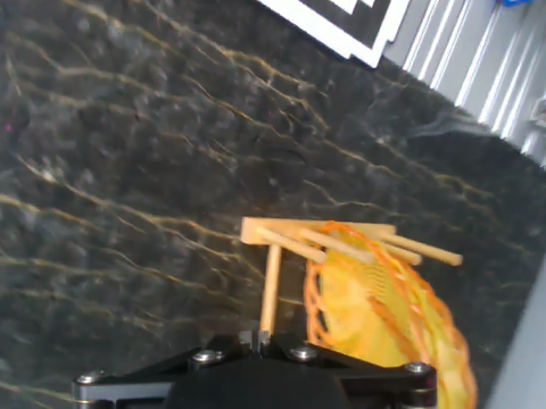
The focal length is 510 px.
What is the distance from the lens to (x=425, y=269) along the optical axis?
572 millimetres

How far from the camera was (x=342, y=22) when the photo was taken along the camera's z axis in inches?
19.23

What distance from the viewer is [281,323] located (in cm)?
48.7

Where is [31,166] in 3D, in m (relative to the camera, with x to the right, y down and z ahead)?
(-0.177, -0.028, 0.376)

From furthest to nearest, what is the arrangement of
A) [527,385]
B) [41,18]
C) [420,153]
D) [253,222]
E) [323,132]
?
[527,385], [420,153], [323,132], [253,222], [41,18]

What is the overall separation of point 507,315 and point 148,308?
0.450 metres

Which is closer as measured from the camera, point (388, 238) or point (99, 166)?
point (99, 166)

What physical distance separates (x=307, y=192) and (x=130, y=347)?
209 mm

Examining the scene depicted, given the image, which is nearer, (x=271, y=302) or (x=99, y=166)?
(x=99, y=166)

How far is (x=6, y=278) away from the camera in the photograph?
375mm

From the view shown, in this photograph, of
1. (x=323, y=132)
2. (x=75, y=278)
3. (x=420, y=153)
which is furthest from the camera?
(x=420, y=153)

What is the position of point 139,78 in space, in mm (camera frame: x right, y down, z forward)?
(-106, -100, 406)

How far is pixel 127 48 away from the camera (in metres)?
0.400

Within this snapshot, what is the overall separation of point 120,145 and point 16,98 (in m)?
0.079

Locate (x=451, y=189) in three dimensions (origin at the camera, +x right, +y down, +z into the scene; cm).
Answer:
(19.9, -1.7, 58.0)

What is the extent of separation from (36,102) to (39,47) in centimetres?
4.0

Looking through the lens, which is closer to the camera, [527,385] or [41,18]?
[41,18]

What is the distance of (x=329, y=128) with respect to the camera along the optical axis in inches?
19.58

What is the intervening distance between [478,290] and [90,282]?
442 millimetres

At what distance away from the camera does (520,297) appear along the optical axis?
0.662 meters

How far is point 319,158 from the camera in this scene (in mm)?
494

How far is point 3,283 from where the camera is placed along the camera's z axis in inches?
14.74

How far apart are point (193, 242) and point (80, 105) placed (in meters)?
0.144
